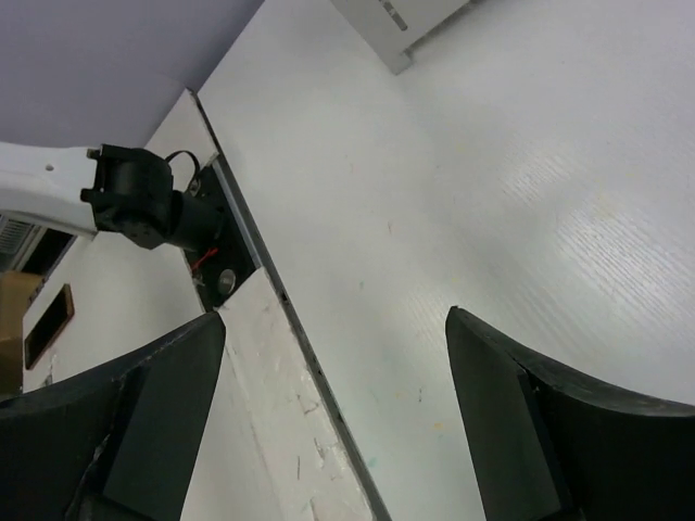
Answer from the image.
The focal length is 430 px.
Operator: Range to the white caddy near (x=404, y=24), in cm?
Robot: ~35.9 centimeters
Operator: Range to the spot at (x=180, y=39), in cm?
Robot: ~62.5 centimeters
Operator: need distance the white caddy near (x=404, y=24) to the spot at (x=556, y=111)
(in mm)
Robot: ~148 millimeters
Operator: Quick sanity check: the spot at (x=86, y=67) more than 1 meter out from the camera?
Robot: no
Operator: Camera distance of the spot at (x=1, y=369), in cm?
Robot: ~164.0 centimeters
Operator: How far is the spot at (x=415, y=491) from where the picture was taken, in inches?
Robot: ~11.8 inches
